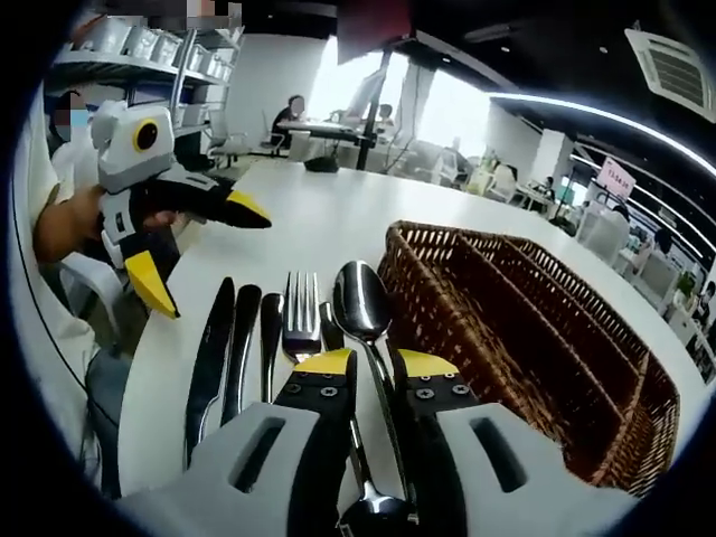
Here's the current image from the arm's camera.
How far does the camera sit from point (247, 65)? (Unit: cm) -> 261.3 cm
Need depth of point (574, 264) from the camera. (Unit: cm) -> 44.2 cm
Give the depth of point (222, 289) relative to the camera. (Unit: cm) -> 15.5 cm
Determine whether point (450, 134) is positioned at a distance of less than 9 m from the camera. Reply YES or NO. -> YES
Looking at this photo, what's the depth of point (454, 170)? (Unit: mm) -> 3820 mm
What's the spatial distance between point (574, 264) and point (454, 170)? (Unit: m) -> 3.771 m
